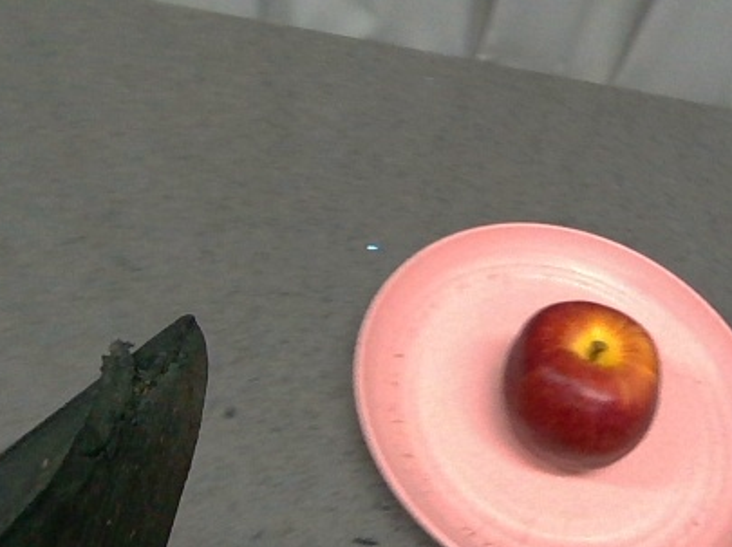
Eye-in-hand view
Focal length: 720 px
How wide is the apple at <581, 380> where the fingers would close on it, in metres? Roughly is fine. about 0.07 m
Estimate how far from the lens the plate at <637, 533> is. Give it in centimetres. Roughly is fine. about 36 cm
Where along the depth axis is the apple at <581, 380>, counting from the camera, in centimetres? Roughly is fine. about 33 cm
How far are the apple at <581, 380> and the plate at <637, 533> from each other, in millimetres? about 93 mm
